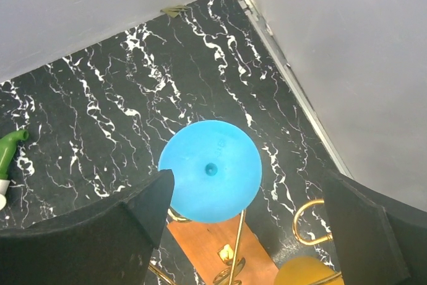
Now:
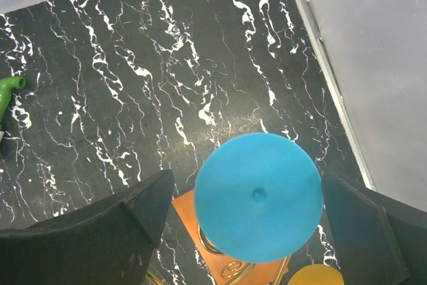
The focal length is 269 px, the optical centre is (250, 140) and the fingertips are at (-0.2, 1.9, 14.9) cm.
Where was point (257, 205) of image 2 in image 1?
[210, 177]
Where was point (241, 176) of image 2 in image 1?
[195, 156]
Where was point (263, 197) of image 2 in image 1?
[215, 172]
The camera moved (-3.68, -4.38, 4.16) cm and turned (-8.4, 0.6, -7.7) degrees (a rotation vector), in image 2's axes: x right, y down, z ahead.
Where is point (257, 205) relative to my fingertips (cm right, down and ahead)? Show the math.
Match in image 1: (210, 177)
Lens distortion: small
Corrected for the turn = (210, 177) rotated by (8.4, -0.6, 7.7) degrees = (206, 132)
Parallax in y = 132 - 205 = -73 px
Pixels from centre = 132 - 140 = -8 px
Depth = (focal length * move down - pixels from centre * move ahead) / parallax = (269 * (-4.38) - (-8) * 4.16) / (-73) = (-1178.22 - (-33.28)) / (-73) = -1144.94 / (-73) = 15.7 cm
Right of the camera = (x - centre x) * depth / focal length = (257 - 250) * 15.7 / 269 = 0.4 cm
Down from the camera = (y - centre y) * depth / focal length = (205 - 140) * 15.7 / 269 = 3.8 cm
From the fingertips = (right, down, depth) - fingertips = (0.4, 3.8, 15.7) - (-0.2, 1.9, 14.9) = (0.6, 1.9, 0.8) cm
If I closed now, would that point be between the fingertips? no
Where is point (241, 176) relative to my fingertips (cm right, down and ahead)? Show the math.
Match in image 1: (195, 156)
Lens distortion: small
Corrected for the turn = (195, 156) rotated by (8.4, -0.6, 7.7) degrees = (193, 109)
Parallax in y = 109 - 176 = -67 px
Pixels from centre = 109 - 140 = -31 px
Depth = (focal length * move down - pixels from centre * move ahead) / parallax = (269 * (-4.38) - (-31) * 4.16) / (-67) = (-1178.22 - (-128.96)) / (-67) = -1049.26 / (-67) = 15.7 cm
Right of the camera = (x - centre x) * depth / focal length = (241 - 250) * 15.7 / 269 = -0.5 cm
Down from the camera = (y - centre y) * depth / focal length = (176 - 140) * 15.7 / 269 = 2.1 cm
From the fingertips = (right, down, depth) - fingertips = (-0.5, 2.1, 15.7) - (-0.2, 1.9, 14.9) = (-0.3, 0.2, 0.8) cm
If I closed now, would that point be between the fingertips? yes
